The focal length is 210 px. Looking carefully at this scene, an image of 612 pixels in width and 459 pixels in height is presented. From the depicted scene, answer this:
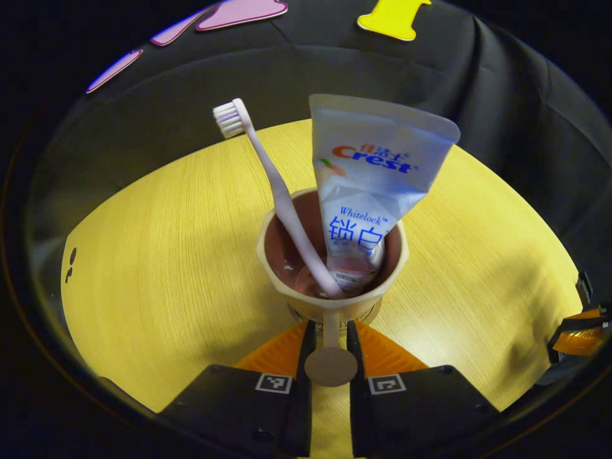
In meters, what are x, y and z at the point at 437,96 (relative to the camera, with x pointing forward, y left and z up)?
(0.396, -0.375, 0.473)

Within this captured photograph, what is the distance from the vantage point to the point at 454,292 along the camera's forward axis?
0.159 m

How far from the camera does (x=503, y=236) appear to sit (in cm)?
18.5

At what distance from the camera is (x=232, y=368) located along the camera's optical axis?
0.228 feet

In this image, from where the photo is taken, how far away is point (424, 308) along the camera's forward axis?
15.6 cm

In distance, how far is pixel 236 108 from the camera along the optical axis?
0.273 feet

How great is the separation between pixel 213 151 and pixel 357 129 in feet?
1.275

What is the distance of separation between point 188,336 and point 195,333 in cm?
1.2

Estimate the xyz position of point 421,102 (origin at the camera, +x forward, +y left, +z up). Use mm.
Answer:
(418, -319, 435)

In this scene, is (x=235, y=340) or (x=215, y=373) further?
(x=235, y=340)

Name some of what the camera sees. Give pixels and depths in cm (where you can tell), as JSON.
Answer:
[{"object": "pale pink toothbrush", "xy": [273, 185]}, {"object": "white toothpaste tube", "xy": [366, 185], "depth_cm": 7.5}, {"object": "round coaster", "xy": [366, 313]}]

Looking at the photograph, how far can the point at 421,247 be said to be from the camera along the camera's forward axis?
19.6 cm

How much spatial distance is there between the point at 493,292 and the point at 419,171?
0.712 feet

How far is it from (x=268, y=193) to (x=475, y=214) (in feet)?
0.963

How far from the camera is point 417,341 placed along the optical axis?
0.138m

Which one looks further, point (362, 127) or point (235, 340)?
point (235, 340)

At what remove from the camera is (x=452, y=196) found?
23.7 centimetres

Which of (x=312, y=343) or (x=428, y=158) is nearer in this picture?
(x=428, y=158)
